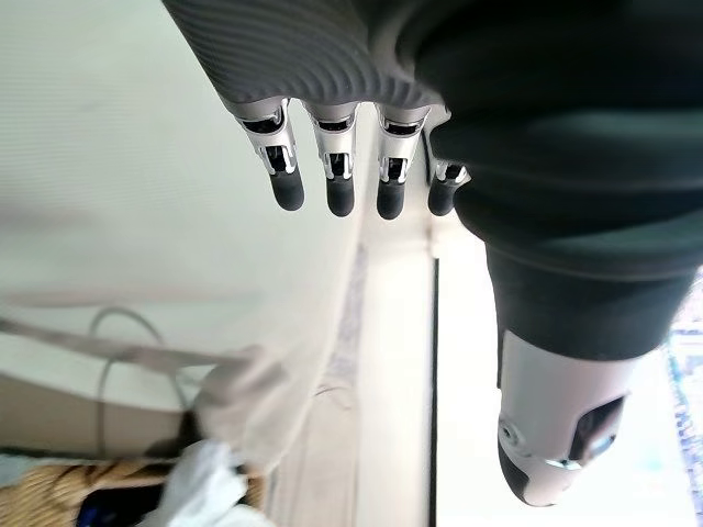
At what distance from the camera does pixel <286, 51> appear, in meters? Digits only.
0.072
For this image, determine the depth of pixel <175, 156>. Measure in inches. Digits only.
10.3
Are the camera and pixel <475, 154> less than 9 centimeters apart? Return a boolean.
True
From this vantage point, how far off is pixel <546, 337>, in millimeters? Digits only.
72
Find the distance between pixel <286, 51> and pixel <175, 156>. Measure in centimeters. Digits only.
23.4
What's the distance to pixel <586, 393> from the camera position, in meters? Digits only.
0.076
